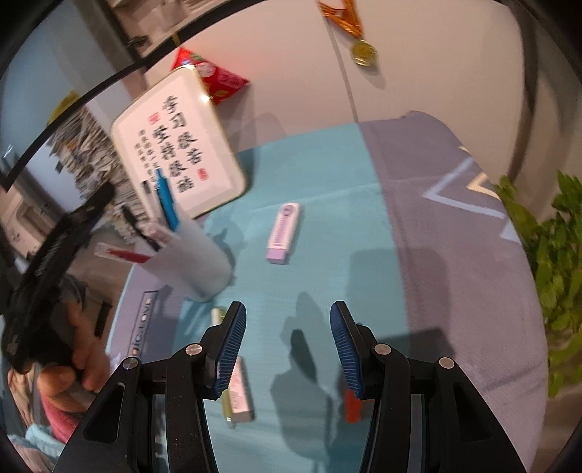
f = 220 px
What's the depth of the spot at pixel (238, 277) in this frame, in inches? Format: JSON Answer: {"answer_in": 9.8}
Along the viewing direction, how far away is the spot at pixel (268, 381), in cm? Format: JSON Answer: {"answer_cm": 17.0}
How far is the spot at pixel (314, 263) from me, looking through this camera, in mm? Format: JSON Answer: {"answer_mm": 223}
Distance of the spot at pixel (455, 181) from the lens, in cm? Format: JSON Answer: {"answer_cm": 20.9}
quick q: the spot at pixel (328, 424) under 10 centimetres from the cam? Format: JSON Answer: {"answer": false}
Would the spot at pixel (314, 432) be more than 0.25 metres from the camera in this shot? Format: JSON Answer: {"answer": false}
